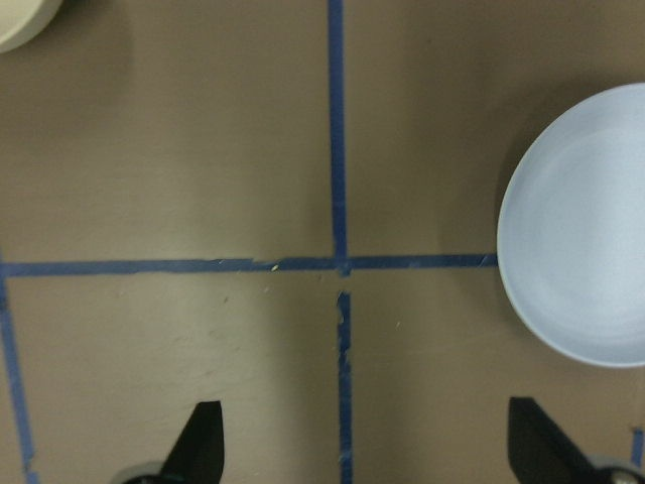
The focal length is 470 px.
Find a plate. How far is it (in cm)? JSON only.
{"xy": [571, 214], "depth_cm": 33.9}
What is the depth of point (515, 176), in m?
0.308
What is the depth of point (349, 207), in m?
0.330
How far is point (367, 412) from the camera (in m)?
0.360
